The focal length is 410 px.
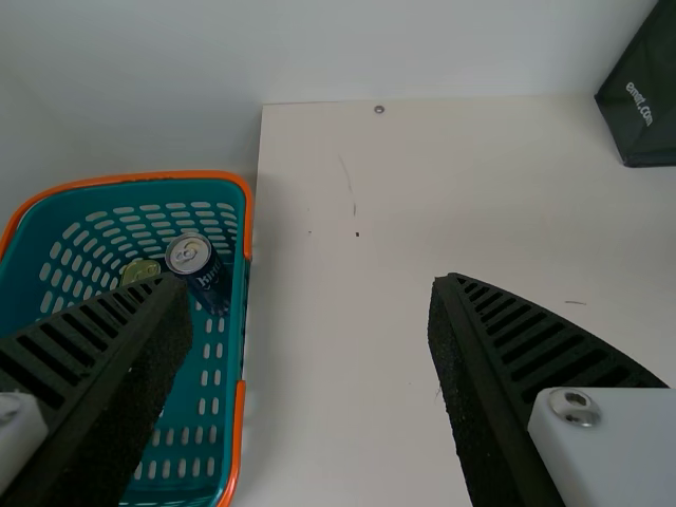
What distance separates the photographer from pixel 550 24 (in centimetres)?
50.4

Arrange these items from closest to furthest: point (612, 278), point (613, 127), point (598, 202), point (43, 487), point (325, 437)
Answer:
point (43, 487), point (325, 437), point (612, 278), point (598, 202), point (613, 127)

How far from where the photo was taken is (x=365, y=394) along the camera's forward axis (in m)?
0.42

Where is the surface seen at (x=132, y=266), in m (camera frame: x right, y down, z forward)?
(-0.299, 0.028, 0.597)

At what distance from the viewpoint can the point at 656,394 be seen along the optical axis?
67 mm

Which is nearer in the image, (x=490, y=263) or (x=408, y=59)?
(x=490, y=263)

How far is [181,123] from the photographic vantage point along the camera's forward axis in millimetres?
631

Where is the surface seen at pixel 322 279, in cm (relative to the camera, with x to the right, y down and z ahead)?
(-1.8, 3.7, 47.9)

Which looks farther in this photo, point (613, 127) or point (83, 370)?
point (613, 127)

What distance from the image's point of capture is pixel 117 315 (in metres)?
0.10

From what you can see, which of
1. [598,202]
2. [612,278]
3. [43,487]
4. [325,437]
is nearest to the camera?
[43,487]

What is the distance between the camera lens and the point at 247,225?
0.43 meters

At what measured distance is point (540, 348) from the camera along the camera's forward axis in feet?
0.28

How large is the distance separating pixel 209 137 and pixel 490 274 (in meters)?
0.47

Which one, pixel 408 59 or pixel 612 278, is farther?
pixel 408 59

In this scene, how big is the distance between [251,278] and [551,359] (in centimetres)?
42.5

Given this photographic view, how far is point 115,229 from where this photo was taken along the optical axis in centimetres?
56.3

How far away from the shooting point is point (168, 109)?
608 mm

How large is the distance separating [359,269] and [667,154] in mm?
425

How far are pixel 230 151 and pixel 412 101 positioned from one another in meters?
0.31

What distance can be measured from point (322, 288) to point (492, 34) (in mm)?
383

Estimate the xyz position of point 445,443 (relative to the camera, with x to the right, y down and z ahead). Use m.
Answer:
(0.104, 0.190, 0.397)

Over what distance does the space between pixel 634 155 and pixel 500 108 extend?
18.2cm
